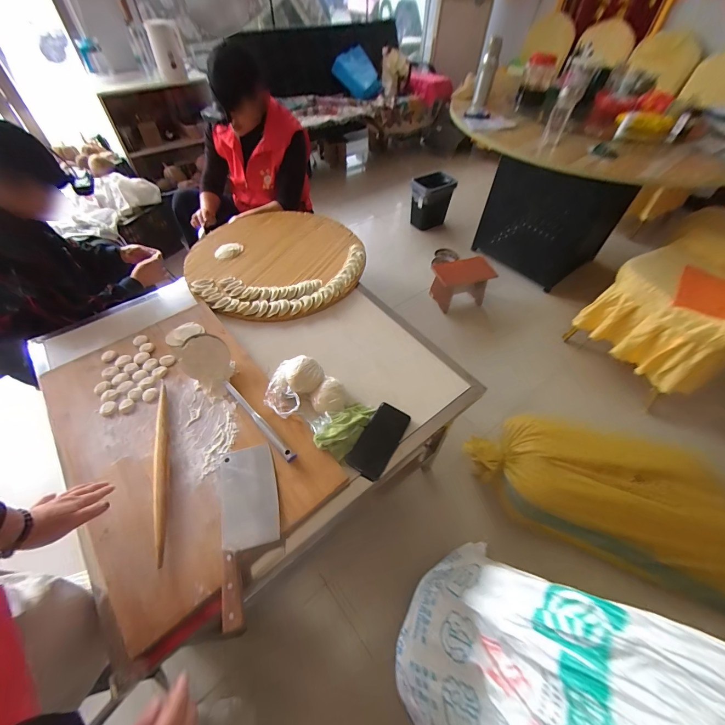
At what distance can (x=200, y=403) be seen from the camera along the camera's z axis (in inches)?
29.60

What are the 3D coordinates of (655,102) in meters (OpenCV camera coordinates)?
(1.235, -1.096, 1.388)

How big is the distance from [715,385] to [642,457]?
1165 millimetres

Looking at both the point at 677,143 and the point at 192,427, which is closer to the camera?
the point at 192,427

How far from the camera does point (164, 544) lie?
0.564m

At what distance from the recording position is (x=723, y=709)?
335 millimetres

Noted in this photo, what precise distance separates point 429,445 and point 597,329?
3.218ft

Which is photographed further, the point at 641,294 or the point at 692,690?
the point at 641,294

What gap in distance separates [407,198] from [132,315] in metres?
2.204

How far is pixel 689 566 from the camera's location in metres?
0.929

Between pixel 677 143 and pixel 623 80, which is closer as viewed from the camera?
pixel 677 143

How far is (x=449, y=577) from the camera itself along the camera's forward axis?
737mm

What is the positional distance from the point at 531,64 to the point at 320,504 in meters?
1.883

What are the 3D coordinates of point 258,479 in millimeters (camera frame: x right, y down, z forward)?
(-204, 230, 645)

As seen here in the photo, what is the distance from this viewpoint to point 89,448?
0.682 m

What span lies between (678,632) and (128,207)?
2.417 metres

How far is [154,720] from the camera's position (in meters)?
0.362

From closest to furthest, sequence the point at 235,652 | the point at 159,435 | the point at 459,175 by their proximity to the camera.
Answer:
the point at 159,435
the point at 235,652
the point at 459,175

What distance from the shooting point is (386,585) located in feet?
3.765

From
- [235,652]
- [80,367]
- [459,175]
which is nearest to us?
[80,367]

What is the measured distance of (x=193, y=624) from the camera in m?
0.544

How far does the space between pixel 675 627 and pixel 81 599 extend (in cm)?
85.5

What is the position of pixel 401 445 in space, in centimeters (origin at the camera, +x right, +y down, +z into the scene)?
(8.7, 18.4, 72.7)
